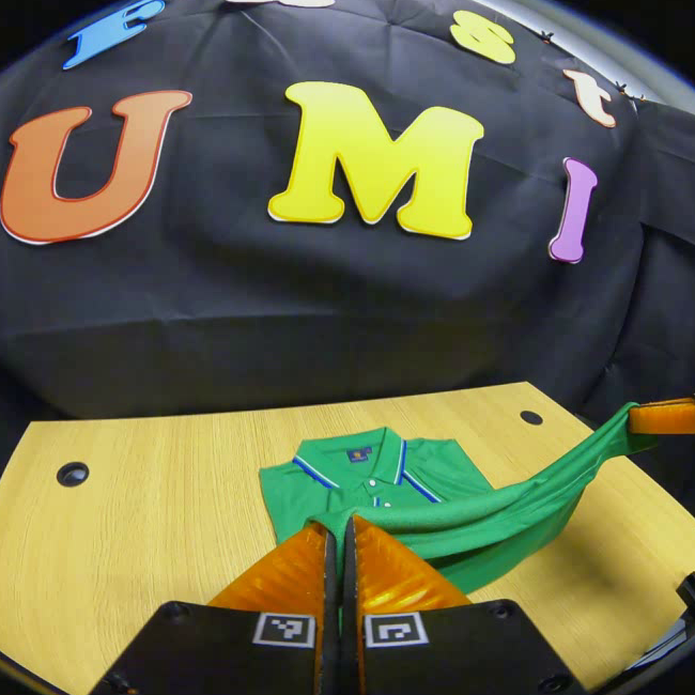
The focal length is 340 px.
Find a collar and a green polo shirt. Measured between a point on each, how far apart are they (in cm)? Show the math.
Collar: at (323, 453), depth: about 46.0 cm
Green polo shirt: at (408, 482), depth: about 42.2 cm
Difference in the image plane: about 11.8 cm
Depth difference = 46.0 - 42.2 = 3.8 cm
Straight-line distance = sqrt(difference in the image plane^2 + depth difference^2) = sqrt(11.8^2 + 3.8^2) = 12.4 cm
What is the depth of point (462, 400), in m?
0.65
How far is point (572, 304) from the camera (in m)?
0.66
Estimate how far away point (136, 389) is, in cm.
46.8
